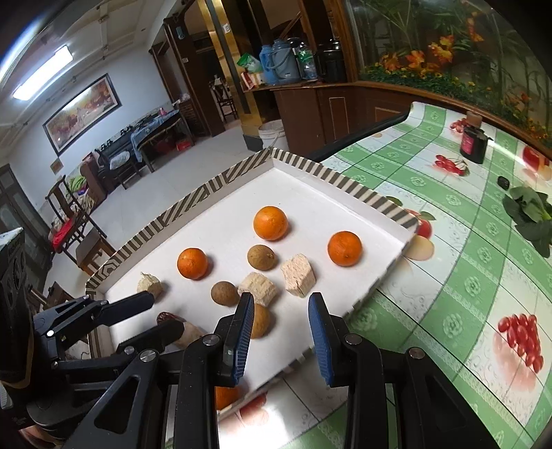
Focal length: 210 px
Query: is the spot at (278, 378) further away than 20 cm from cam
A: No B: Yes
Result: A
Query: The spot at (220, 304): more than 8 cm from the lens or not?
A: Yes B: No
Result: A
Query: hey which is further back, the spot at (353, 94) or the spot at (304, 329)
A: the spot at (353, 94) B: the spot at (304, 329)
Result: A
